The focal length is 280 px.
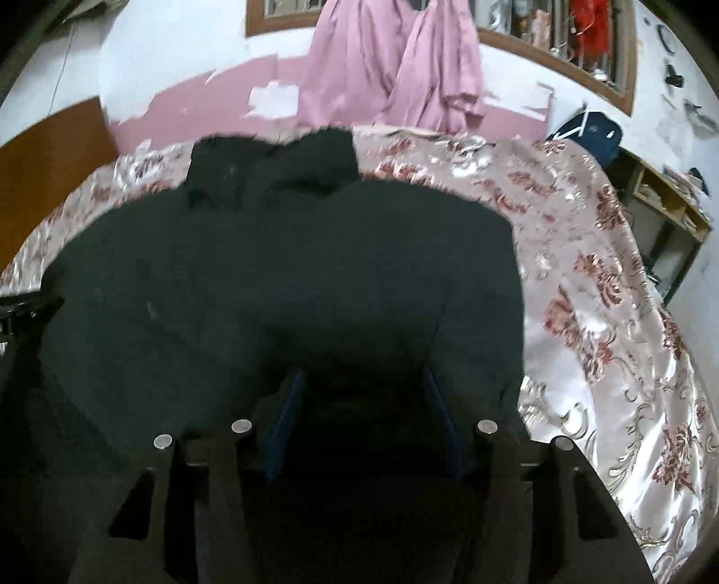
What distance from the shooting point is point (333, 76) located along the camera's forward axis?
0.729 meters

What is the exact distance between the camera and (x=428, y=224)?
0.705ft

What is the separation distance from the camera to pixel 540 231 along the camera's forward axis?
1.503ft

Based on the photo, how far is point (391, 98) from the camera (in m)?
0.769

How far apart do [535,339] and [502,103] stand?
106.4cm

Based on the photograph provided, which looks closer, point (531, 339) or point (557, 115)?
point (531, 339)

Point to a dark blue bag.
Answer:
(589, 130)

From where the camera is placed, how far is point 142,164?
2.241 ft

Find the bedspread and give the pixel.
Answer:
[607,315]

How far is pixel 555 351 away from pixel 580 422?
0.062 metres

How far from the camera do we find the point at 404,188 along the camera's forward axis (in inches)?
9.79

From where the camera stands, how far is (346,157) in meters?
0.258

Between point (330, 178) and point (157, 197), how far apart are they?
239 mm

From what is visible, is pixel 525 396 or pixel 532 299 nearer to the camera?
pixel 525 396

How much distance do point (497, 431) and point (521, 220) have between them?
0.515m

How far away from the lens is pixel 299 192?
258mm

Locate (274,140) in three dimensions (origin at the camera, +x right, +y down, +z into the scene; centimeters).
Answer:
(-24.0, -45.4, 64.5)

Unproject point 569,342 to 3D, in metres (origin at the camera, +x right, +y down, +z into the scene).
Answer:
(0.177, 0.033, 0.185)

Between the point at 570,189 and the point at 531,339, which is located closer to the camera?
the point at 531,339
